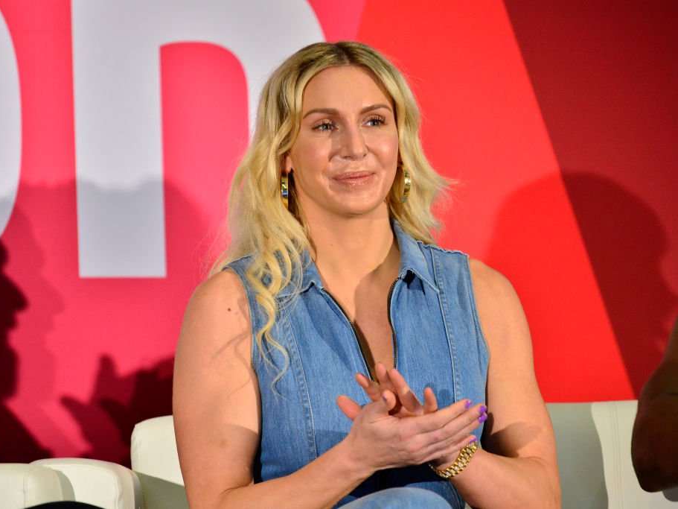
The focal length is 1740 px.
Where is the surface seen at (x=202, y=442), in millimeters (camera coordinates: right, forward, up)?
(-285, 3623, -390)

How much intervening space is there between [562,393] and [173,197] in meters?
1.52

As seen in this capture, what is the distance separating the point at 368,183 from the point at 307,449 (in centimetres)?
69

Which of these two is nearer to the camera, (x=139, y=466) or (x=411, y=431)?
(x=411, y=431)

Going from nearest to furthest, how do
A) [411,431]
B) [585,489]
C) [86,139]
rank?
1. [411,431]
2. [585,489]
3. [86,139]

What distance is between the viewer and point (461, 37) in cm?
602

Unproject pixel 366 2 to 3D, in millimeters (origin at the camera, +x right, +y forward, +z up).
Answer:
(94, 5968, 862)

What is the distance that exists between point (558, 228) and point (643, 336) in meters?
0.49

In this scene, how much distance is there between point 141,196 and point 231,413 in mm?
2325

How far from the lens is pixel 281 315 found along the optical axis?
393 cm

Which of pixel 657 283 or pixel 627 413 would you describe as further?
pixel 657 283

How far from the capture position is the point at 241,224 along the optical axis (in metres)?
4.27

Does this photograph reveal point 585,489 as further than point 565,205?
No

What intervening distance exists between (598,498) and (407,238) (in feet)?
3.78

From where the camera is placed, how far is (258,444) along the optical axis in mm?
3816

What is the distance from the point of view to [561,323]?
6089mm

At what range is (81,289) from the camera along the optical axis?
5881 mm

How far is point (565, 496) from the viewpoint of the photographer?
4.96 metres

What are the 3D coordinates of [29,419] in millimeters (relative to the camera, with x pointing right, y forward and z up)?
(-1048, 5902, -557)

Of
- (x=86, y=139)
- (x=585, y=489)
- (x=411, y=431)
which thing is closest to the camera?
(x=411, y=431)

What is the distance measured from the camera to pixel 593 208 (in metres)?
6.10

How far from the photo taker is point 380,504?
2990 mm

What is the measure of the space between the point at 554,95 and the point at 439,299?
2.14 metres
